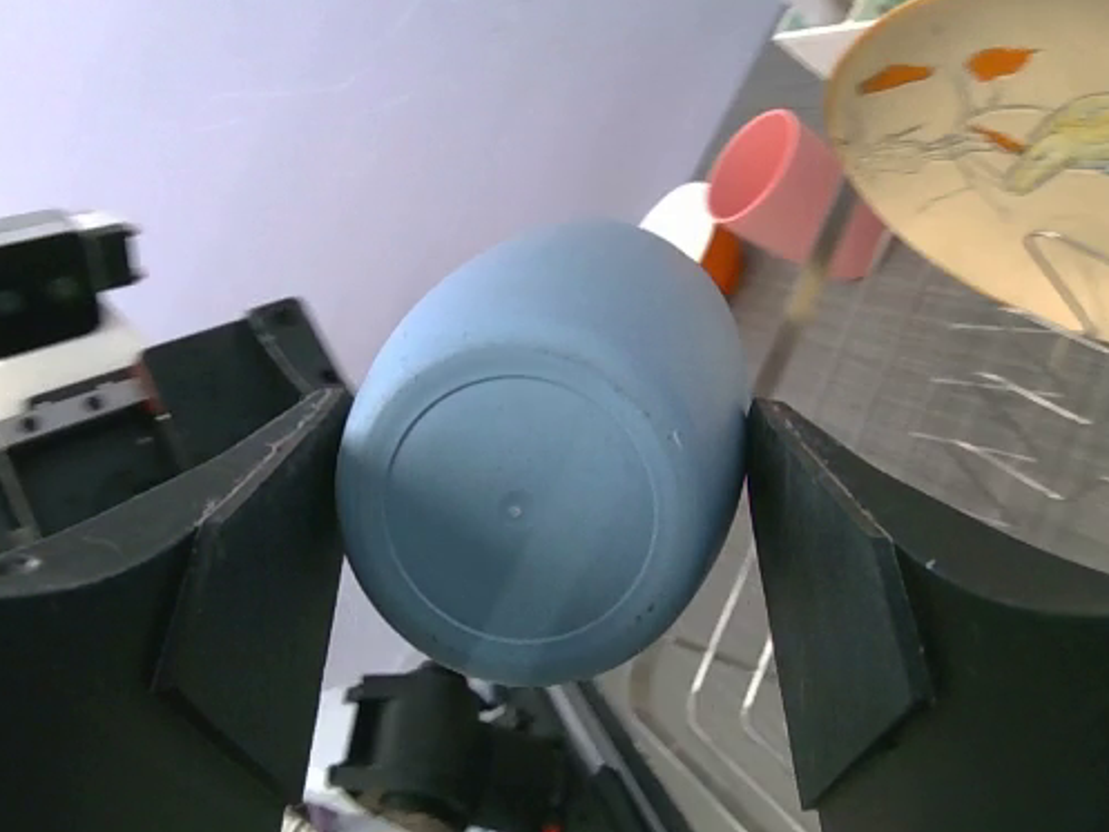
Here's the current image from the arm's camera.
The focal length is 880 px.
depth from camera for the bird-patterned plate
[A] 17 centimeters [B] 31 centimeters [C] 9 centimeters [D] 5 centimeters
-> [B] 31 centimeters
depth from camera for the grey-blue cup
[A] 19 centimeters [B] 7 centimeters [C] 11 centimeters [D] 32 centimeters
-> [C] 11 centimeters
For my lab report, what is the width of the grey-blue cup?
[A] 2 centimeters [B] 5 centimeters
-> [B] 5 centimeters
